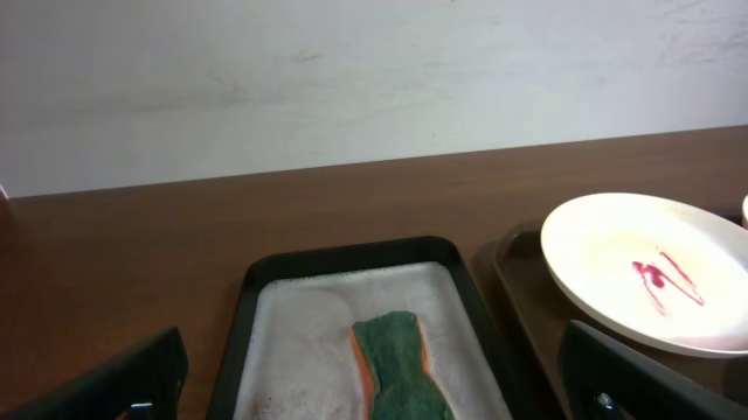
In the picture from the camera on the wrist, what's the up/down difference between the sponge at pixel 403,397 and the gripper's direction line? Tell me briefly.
Around 14.7cm down, I think.

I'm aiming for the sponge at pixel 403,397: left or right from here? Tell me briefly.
Right, judging by the image.

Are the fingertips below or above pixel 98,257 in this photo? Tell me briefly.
The fingertips appear below pixel 98,257 in the photo.

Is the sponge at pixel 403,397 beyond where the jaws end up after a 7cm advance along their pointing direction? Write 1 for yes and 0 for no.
1

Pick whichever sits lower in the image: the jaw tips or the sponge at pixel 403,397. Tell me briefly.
In the image, the sponge at pixel 403,397 appears lower than the jaw tips.

